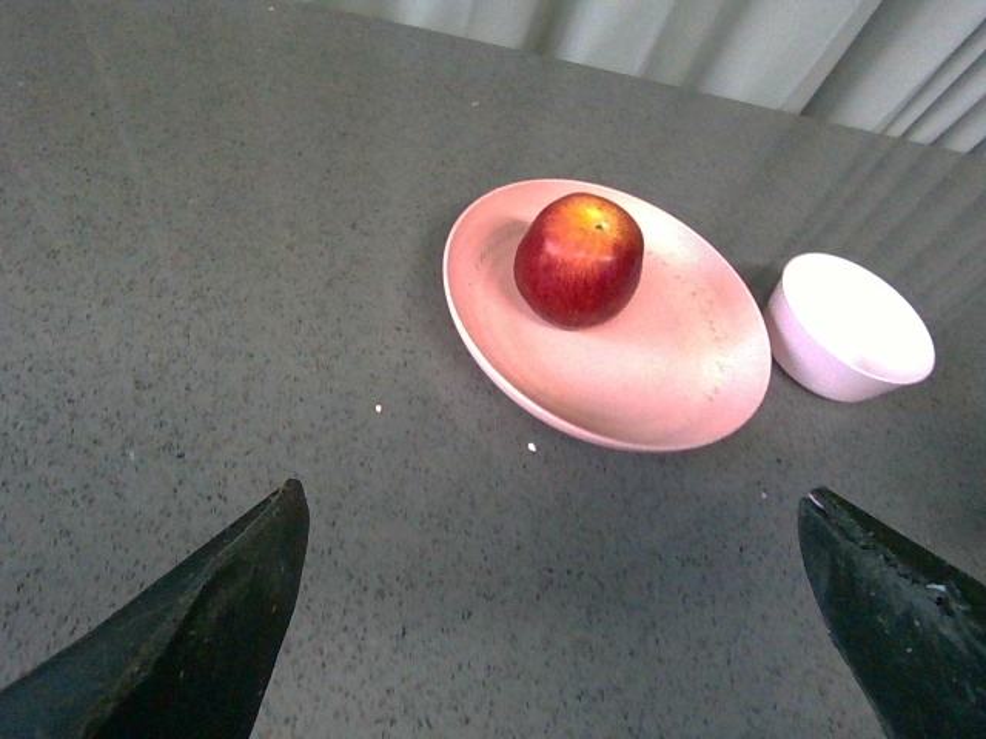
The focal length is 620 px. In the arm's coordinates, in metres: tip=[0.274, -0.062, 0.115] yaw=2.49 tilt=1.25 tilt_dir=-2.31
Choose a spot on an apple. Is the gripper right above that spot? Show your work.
Apple: at (580, 253)
Spot straight below the gripper: (374, 736)
Error right in the image: about 0.072 m
Error up in the image: about 0.227 m
Image right, in the arm's axes = (cos(yaw), sin(yaw)) = (cos(2.49), sin(2.49)) = (-0.795, 0.606)
Image up, in the arm's axes = (-sin(yaw), cos(yaw)) = (-0.606, -0.795)
Move = error right * image right + error up * image up = 0.072 * (-0.795, 0.606) + 0.227 * (-0.606, -0.795) = (-0.195, -0.137) m
New position = tip + move = (0.274, -0.062) + (-0.195, -0.137) = (0.079, -0.199) m
Distance to move = sqrt((-0.195)^2 + (-0.137)^2) = 0.238 m
Lined up (within 0.02 m)? 0.238 >= 0.02, so no
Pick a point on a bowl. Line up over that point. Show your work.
Bowl: at (848, 334)
Spot straight below the gripper: (374, 736)
Error right in the image: about 0.311 m
Error up in the image: about 0.275 m
Image right, in the arm's axes = (cos(yaw), sin(yaw)) = (cos(2.49), sin(2.49)) = (-0.795, 0.606)
Image up, in the arm's axes = (-sin(yaw), cos(yaw)) = (-0.606, -0.795)
Move = error right * image right + error up * image up = 0.311 * (-0.795, 0.606) + 0.275 * (-0.606, -0.795) = (-0.414, -0.030) m
New position = tip + move = (0.274, -0.062) + (-0.414, -0.030) = (-0.140, -0.092) m
Distance to move = sqrt((-0.414)^2 + (-0.030)^2) = 0.415 m
Lined up before moving (within 0.02 m)? 0.415 >= 0.02, so no
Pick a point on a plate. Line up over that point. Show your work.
Plate: at (666, 377)
Spot straight below the gripper: (374, 736)
Error right in the image: about 0.155 m
Error up in the image: about 0.206 m
Image right, in the arm's axes = (cos(yaw), sin(yaw)) = (cos(2.49), sin(2.49)) = (-0.795, 0.606)
Image up, in the arm's axes = (-sin(yaw), cos(yaw)) = (-0.606, -0.795)
Move = error right * image right + error up * image up = 0.155 * (-0.795, 0.606) + 0.206 * (-0.606, -0.795) = (-0.248, -0.070) m
New position = tip + move = (0.274, -0.062) + (-0.248, -0.070) = (0.026, -0.132) m
Distance to move = sqrt((-0.248)^2 + (-0.070)^2) = 0.258 m
Lined up before moving (within 0.02 m)? 0.258 >= 0.02, so no
